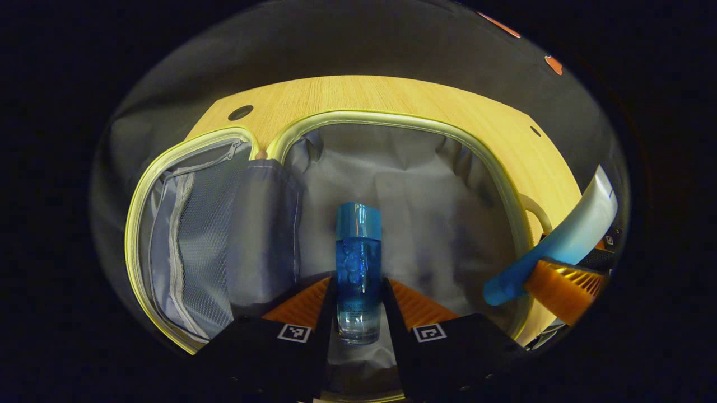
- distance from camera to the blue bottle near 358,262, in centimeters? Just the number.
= 13.1
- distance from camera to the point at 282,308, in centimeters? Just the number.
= 8.3
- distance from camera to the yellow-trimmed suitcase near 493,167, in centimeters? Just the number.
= 14.6
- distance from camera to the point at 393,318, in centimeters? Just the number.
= 8.2
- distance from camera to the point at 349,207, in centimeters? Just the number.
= 14.4
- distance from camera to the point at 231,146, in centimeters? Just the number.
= 16.0
